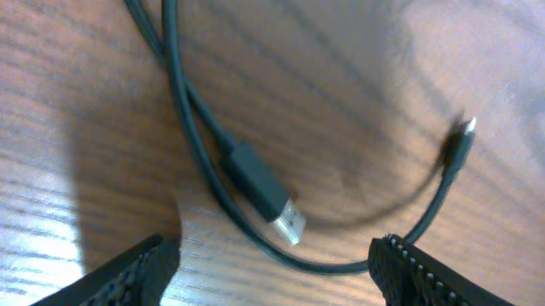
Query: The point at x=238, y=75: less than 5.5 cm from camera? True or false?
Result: false
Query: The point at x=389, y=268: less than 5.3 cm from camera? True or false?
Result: false
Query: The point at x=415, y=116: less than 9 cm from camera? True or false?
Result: false
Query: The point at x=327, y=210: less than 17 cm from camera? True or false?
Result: true
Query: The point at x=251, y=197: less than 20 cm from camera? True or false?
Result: true
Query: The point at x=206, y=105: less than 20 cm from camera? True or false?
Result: true
